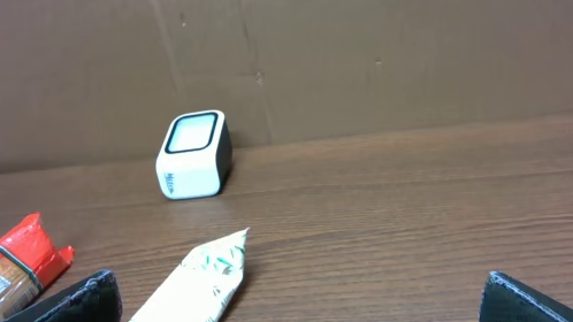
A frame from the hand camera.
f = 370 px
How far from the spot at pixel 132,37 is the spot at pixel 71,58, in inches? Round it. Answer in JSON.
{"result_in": 5}
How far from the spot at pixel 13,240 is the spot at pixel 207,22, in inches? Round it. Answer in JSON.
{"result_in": 15}
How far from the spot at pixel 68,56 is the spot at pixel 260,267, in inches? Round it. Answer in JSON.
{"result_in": 21}
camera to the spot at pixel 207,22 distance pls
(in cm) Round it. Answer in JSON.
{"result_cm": 58}
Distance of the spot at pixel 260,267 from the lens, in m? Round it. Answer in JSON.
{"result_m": 0.38}
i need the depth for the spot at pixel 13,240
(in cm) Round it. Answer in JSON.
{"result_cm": 40}
